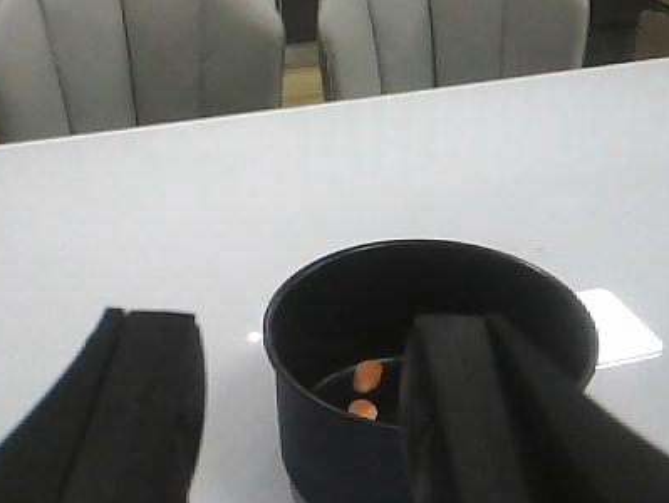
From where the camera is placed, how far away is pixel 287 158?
2.737 ft

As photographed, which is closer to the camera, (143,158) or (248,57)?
(143,158)

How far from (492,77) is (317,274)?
1.05 metres

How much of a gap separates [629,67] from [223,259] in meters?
0.64

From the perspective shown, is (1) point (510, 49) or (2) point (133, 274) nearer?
(2) point (133, 274)

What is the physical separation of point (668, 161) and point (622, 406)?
0.38 metres

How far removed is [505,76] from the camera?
1.44 meters

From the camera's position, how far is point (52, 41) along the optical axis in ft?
4.14

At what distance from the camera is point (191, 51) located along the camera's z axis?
1.33 m

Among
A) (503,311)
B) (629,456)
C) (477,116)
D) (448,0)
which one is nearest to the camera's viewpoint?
(629,456)

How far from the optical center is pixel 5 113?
3.986 ft

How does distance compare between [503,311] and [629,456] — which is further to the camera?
[503,311]

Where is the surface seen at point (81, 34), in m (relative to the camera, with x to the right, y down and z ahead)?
(-0.407, -0.348, 1.286)

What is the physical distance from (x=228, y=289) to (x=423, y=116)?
393mm

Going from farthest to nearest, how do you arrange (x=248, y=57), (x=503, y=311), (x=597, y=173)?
(x=248, y=57) → (x=597, y=173) → (x=503, y=311)

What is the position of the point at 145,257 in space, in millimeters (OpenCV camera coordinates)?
(-155, 5, 672)

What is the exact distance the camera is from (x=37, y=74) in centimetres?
124.1

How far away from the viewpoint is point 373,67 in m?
1.37

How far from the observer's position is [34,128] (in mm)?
1245

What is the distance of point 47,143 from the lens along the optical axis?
34.93 inches

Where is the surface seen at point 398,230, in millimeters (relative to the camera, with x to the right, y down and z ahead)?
(54, -18, 699)

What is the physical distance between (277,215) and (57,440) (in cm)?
64.5

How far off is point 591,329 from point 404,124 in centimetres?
51.7
